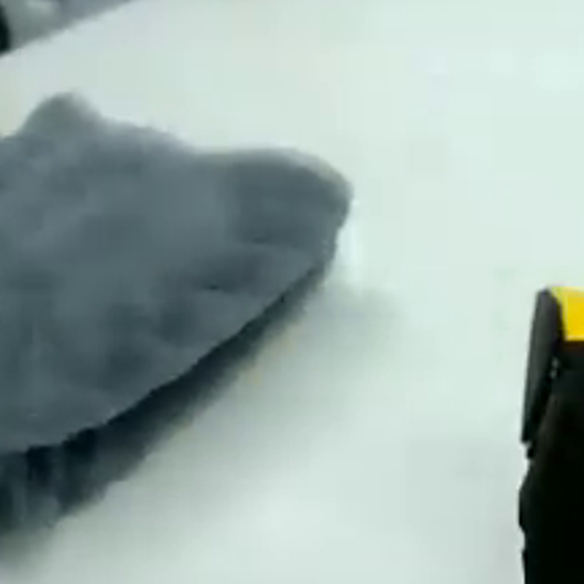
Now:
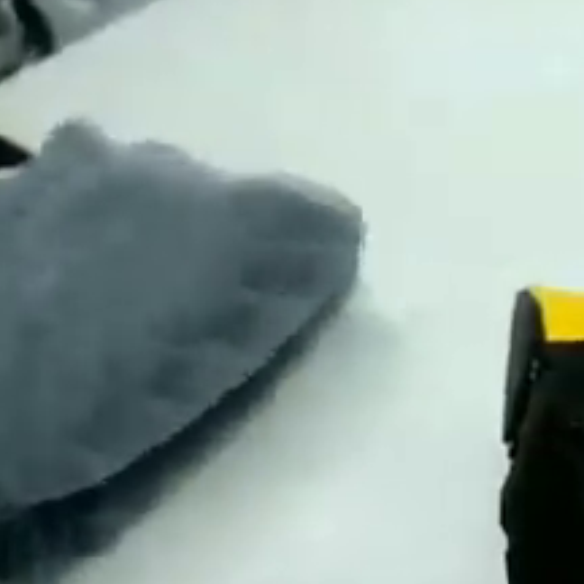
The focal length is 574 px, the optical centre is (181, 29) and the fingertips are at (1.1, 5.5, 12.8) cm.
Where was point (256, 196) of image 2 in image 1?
[258, 164]
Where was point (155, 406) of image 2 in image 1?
[152, 353]
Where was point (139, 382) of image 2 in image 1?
[131, 334]
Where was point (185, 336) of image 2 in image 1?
[178, 290]
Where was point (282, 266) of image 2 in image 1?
[285, 225]
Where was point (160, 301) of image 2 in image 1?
[149, 262]
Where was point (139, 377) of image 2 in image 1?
[130, 330]
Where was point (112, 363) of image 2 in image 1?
[100, 319]
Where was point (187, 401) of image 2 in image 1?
[187, 346]
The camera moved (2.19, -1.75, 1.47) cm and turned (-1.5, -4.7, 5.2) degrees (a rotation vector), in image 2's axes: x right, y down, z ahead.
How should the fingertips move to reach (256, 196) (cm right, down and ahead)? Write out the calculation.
In image 1: (258, 164)
Lens distortion: small
Without the rotation = (258, 164) rotated by (1.5, 4.7, -5.2) degrees = (317, 140)
Parallax in x = 317 - 256 = 61 px
Pixels from centre = 317 - 181 = 136 px
Depth = (focal length * move right - pixels from centre * move ahead) / parallax = (574 * 2.19 - 136 * 1.47) / 61 = (1257.06 - 199.92) / 61 = 1057.14 / 61 = 17.3 cm
Right of the camera ≈ 2.4 cm
Down from the camera ≈ 5.3 cm
Offset = (right, down, depth) - fingertips = (2.4, 5.3, 17.3) - (1.1, 5.5, 12.8) = (1.3, -0.2, 4.5) cm
If I closed now, would that point be between the fingertips? no
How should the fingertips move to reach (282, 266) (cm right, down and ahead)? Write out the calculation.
In image 1: (285, 225)
Lens distortion: too large to triangulate
Estimated depth ≈ 15.6 cm
Right of the camera ≈ 2.9 cm
Down from the camera ≈ 6.9 cm
Offset = (right, down, depth) - fingertips = (2.9, 6.9, 15.6) - (1.1, 5.5, 12.8) = (1.8, 1.4, 2.8) cm
If I closed now, would that point be between the fingertips? no
